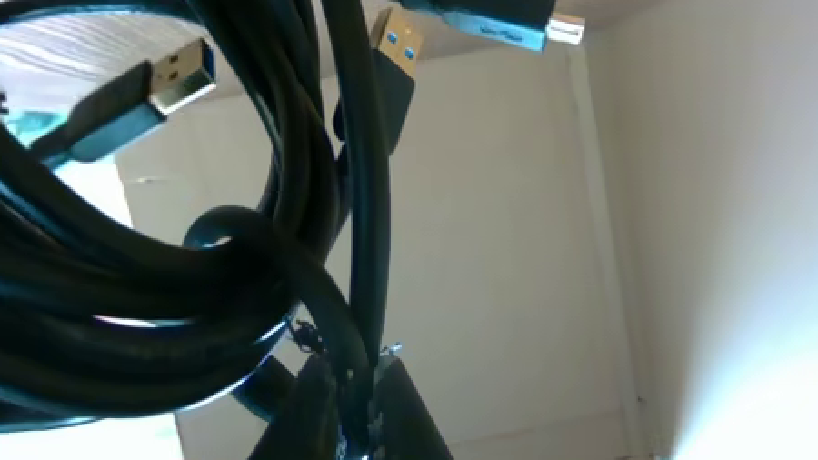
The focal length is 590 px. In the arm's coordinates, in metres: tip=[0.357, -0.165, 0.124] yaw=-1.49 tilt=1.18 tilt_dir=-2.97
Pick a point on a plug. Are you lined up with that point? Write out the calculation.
Plug: pixel (129, 106)
Where the gripper would land if lowered straight down: (340, 324)
Error right in the picture: about -0.065 m
Error up in the picture: about -0.108 m (measured parallel to the ground, though from here the point appears above the landing spot)
Picture right, in the arm's axes = (cos(yaw), sin(yaw)) = (cos(-1.49), sin(-1.49)) = (0.081, -0.997)
Picture up, in the arm's axes = (-sin(yaw), cos(yaw)) = (0.997, 0.081)
Move = error right * picture right + error up * picture up = -0.065 * (0.081, -0.997) + (-0.108) * (0.997, 0.081) = (-0.113, 0.056) m
New position = tip + move = (0.357, -0.165) + (-0.113, 0.056) = (0.244, -0.109) m
Length of the move = sqrt((-0.113)^2 + 0.056^2) = 0.126 m
Lined up (within 0.02 m)? 0.126 >= 0.02, so no
